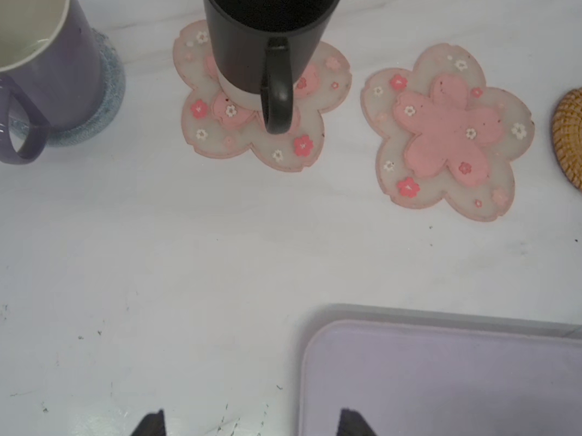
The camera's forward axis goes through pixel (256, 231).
If the gripper's fingertips are the origin and the axes are the camera's (x right, y up, z backward), what are the lavender mug's coordinates in mm?
(-119, 142, -121)

